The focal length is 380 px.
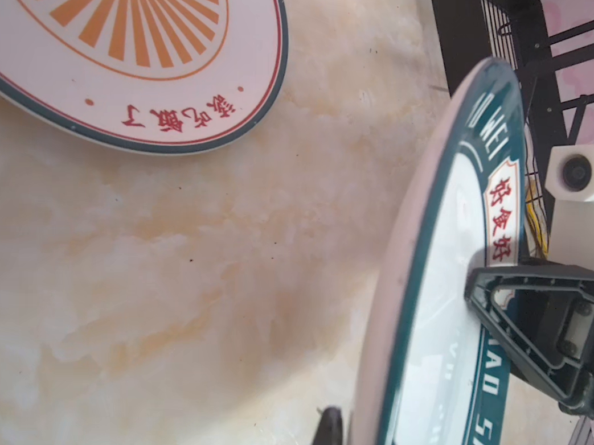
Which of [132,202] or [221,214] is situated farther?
[221,214]

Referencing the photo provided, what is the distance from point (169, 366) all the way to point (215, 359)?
0.02 metres

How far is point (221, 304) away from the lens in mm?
221

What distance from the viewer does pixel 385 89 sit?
1.148 feet

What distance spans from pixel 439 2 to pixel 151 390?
408 millimetres

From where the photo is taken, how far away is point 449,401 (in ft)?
0.55

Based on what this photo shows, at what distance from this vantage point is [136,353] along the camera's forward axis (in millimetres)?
192

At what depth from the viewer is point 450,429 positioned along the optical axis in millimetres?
165

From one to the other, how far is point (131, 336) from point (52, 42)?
0.13 meters

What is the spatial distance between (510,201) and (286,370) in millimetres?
161

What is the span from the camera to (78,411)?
0.17 metres

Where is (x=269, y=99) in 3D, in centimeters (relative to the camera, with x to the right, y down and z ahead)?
(-1.5, -7.0, 23.7)

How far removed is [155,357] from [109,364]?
20 mm

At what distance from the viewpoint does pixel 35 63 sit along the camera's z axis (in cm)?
17.4

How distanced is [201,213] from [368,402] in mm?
172

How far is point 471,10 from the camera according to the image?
1.162 feet

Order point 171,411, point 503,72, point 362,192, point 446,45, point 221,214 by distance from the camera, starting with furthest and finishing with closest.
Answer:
1. point 446,45
2. point 362,192
3. point 221,214
4. point 171,411
5. point 503,72

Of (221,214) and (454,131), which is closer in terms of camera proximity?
(454,131)

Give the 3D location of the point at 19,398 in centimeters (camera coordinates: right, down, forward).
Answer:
(-10.4, 6.3, 16.5)

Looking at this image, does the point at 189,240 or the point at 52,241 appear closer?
the point at 52,241

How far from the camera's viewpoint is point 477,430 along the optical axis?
0.18 m

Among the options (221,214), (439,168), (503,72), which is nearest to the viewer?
(439,168)

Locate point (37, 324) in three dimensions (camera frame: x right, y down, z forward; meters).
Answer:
(-0.102, 0.038, 0.171)
